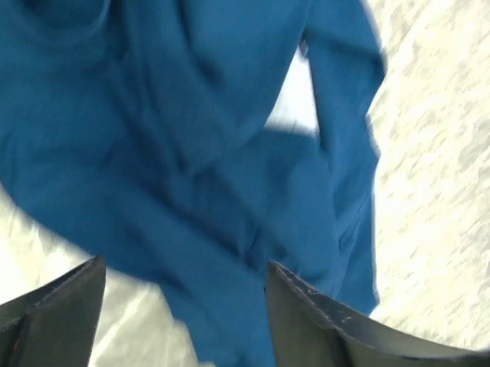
How far is the blue cloth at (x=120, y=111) laterally from where the fingertips are? I need it in m. It comes to 0.045 m to the left.
Would the gripper still be short of the blue cloth after advancing 0.2 m in the direction it points? Yes or no? No
